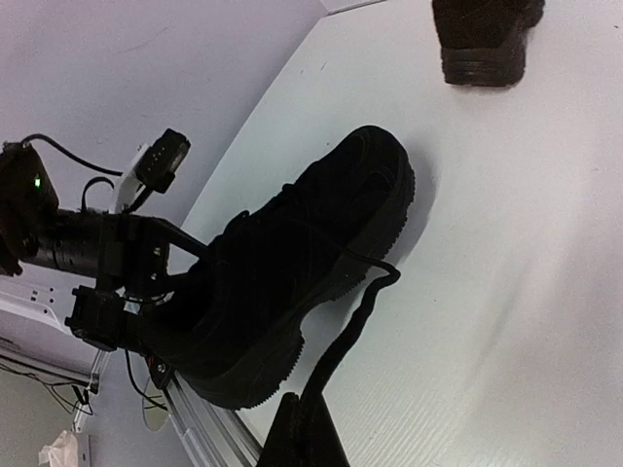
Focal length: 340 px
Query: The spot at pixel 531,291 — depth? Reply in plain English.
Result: It's 20.8 centimeters away.
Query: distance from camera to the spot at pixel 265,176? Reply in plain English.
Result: It's about 51.2 centimeters away.
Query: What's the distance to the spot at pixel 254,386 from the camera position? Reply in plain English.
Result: Somewhere near 24.6 centimeters.
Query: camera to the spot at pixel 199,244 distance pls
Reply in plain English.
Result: 26.8 centimeters, roughly.
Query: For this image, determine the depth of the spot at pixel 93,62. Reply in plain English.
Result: Maybe 47.3 centimeters.
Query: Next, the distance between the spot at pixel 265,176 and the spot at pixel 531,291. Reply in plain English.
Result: Best guess: 40.3 centimeters.
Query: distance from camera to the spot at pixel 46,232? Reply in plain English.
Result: It's 22.8 centimeters away.
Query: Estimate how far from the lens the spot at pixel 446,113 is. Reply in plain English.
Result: Roughly 33.1 centimeters.
